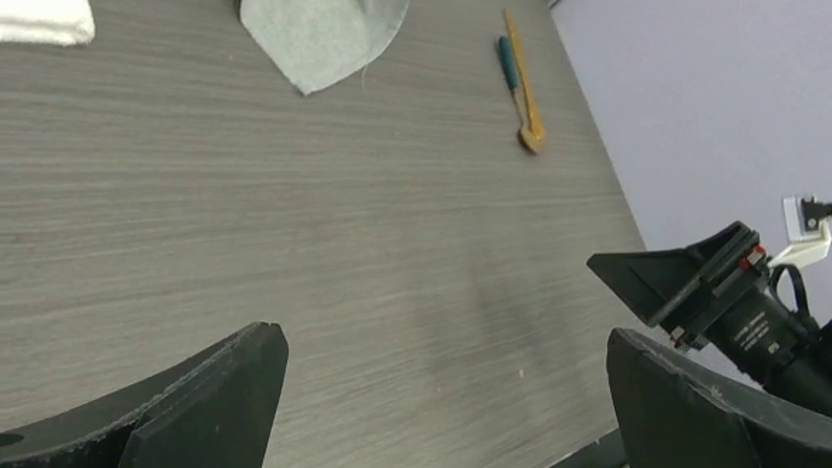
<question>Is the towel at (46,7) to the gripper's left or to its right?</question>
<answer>Left, judging by the image.</answer>
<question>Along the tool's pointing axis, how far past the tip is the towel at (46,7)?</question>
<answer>12 inches more.</answer>
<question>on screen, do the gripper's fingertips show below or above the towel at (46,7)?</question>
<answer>The gripper's fingertips appear below the towel at (46,7) in the picture.</answer>
